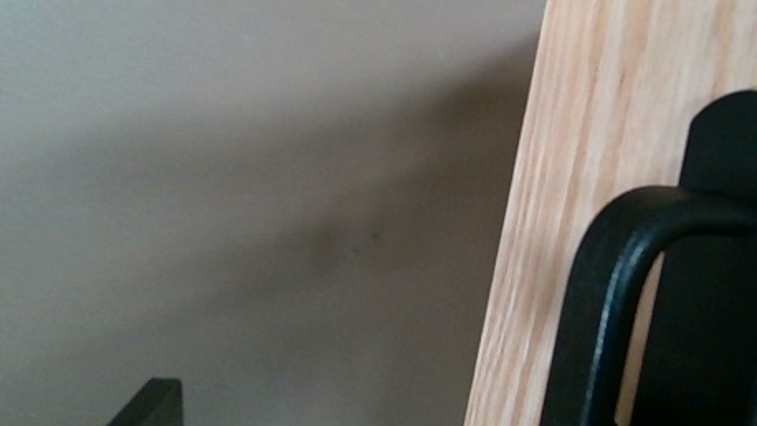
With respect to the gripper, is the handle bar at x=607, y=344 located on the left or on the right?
Right.
